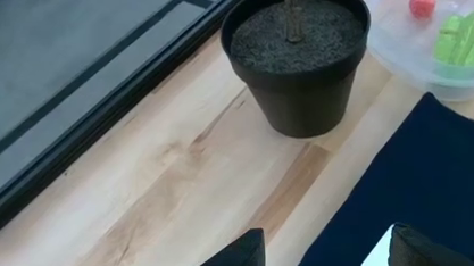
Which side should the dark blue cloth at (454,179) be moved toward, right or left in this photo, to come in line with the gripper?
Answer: left
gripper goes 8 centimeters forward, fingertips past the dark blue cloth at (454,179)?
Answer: no
